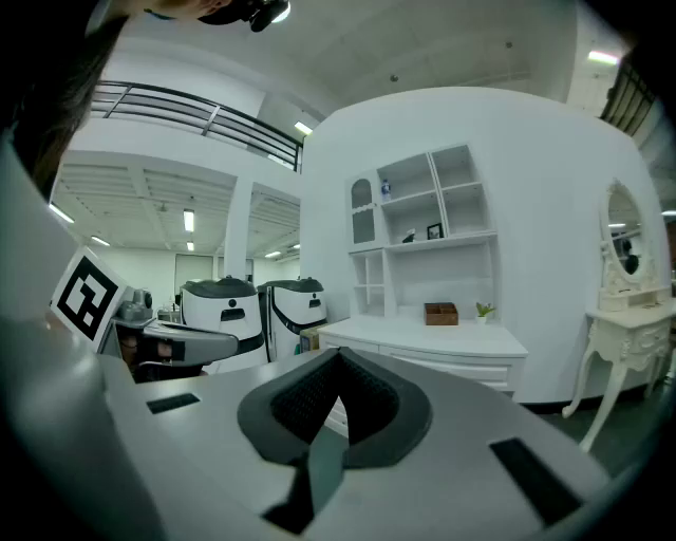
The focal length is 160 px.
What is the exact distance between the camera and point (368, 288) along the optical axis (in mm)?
1393

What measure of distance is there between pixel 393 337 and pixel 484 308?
0.591 metres

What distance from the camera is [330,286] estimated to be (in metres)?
1.764

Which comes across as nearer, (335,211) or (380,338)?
(380,338)

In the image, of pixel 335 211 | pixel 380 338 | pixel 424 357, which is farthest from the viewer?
pixel 335 211

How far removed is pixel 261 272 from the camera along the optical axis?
18.815ft

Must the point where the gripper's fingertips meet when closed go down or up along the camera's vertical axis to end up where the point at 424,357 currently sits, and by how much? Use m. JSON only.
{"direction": "down", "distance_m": 0.305}

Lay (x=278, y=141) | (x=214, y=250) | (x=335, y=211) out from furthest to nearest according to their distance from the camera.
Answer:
(x=214, y=250) > (x=278, y=141) > (x=335, y=211)

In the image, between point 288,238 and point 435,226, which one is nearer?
point 435,226

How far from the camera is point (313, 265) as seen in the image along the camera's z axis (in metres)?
2.001

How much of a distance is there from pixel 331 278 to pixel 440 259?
110.8 centimetres

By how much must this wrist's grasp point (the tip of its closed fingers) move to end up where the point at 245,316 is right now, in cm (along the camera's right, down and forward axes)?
(-63.7, 27.0, 87.5)

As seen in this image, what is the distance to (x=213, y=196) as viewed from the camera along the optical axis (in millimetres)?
2148

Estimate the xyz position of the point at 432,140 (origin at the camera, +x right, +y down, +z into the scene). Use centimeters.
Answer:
(80.6, -112.2, 104.1)

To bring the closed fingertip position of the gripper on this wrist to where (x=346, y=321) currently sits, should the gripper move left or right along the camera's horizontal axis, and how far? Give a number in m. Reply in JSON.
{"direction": "right", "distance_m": 0.059}

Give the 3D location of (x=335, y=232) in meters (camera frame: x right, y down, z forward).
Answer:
(-0.046, -0.407, 1.753)

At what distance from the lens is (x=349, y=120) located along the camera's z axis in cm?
168.7

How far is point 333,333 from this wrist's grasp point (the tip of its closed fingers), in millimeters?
795

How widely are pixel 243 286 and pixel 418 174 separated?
1.584 meters

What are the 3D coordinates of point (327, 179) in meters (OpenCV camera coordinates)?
(-0.147, -1.153, 1.876)

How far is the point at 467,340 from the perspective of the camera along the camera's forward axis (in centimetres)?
55.7

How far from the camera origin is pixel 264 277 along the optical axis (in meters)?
5.603

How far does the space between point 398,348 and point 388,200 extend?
0.990 meters

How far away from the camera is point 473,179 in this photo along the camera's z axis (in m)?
0.798

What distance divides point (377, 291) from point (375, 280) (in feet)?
0.314

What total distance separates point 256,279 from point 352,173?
5.541m

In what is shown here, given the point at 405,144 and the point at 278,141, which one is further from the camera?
the point at 278,141
